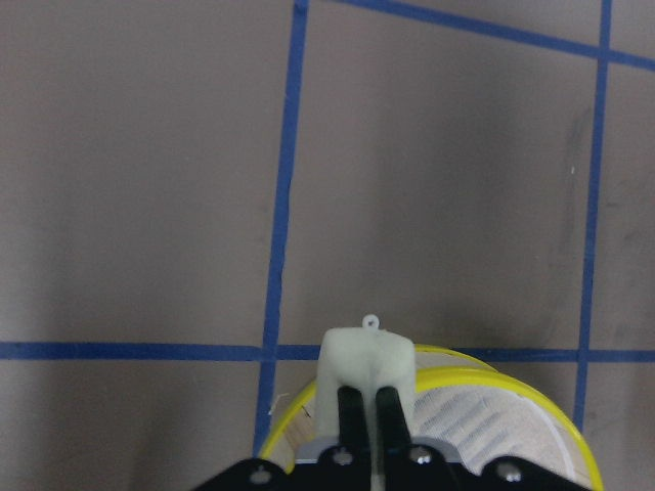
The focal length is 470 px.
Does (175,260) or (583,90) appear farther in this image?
(583,90)

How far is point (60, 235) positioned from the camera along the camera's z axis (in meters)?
0.273

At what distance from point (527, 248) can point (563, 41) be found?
0.162 metres

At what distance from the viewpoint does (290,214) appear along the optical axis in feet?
1.007

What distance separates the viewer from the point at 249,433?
0.985 feet

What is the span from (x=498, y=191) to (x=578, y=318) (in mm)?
120

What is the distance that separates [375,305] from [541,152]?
6.83 inches

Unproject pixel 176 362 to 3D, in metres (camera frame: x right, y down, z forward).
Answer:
(-0.095, 0.072, 0.289)

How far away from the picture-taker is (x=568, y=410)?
0.364 meters

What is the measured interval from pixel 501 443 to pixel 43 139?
31.8 centimetres

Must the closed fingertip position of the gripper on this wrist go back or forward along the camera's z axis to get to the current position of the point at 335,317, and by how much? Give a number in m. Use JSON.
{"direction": "forward", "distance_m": 0.155}

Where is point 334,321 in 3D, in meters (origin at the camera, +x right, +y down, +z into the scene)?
(0.001, 0.051, 0.315)

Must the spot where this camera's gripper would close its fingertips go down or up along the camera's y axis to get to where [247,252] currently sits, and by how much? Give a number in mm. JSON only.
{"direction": "up", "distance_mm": 54}

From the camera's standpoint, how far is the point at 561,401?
36.2 cm

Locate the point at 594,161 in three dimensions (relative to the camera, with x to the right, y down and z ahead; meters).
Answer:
(0.205, -0.065, 0.369)

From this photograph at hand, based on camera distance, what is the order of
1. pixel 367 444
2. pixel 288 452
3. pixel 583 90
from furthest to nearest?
pixel 583 90
pixel 288 452
pixel 367 444

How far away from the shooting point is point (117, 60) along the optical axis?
280 mm

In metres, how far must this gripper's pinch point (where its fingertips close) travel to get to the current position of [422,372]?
0.119

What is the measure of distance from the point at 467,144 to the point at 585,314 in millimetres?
164

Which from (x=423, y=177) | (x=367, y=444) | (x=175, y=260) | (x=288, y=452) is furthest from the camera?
(x=423, y=177)

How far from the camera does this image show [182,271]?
29.0 cm

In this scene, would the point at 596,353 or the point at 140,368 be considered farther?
the point at 596,353

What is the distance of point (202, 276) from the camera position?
11.53 inches

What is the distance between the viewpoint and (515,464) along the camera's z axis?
0.106 meters

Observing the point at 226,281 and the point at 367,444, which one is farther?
the point at 226,281

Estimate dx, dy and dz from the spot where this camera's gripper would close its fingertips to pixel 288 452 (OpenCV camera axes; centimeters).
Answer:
(-3.7, 5.9, 10.6)

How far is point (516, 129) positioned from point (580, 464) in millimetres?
228
